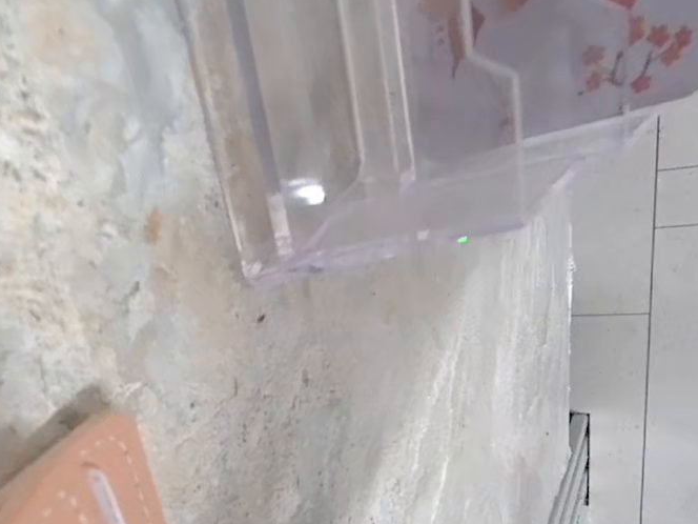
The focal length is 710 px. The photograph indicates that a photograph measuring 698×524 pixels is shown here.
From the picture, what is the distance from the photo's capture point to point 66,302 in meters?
0.084

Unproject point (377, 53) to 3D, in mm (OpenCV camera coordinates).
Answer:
(4, -39, 163)

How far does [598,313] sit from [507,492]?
0.325m

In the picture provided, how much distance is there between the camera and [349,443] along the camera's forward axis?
0.161m

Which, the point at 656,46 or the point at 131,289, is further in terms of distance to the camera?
the point at 656,46

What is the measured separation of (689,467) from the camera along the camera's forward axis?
628 mm

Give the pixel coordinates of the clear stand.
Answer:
(311, 69)

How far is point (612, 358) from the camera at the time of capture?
2.051ft

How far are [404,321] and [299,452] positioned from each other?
0.215 ft

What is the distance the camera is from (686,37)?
0.155 m

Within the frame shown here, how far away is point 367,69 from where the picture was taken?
15.8 centimetres

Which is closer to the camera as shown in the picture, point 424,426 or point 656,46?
point 656,46

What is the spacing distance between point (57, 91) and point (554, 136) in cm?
10.7

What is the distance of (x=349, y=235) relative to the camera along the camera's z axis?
0.145 metres

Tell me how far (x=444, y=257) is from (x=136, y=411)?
0.149 meters

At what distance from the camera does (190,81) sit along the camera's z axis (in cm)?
10.9

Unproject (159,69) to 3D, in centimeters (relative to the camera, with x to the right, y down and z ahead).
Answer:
(-2.7, -2.5, 10.2)
